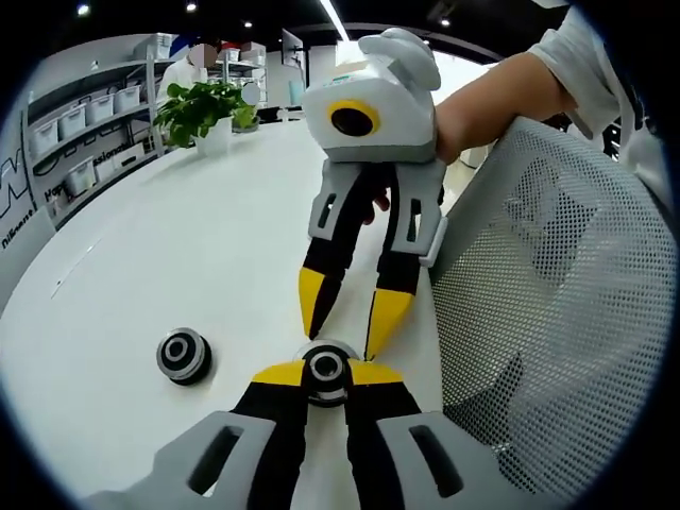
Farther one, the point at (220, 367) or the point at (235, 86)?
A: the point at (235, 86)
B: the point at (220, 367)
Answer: A
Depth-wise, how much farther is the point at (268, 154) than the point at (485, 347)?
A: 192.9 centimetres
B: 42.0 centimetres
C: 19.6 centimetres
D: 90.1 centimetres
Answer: B
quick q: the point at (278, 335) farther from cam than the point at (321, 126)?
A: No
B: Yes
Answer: B
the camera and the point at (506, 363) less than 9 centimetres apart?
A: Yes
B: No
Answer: B
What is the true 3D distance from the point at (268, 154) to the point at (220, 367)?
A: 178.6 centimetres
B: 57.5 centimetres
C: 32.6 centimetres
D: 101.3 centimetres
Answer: B
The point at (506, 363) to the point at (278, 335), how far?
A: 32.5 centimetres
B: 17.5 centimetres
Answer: B
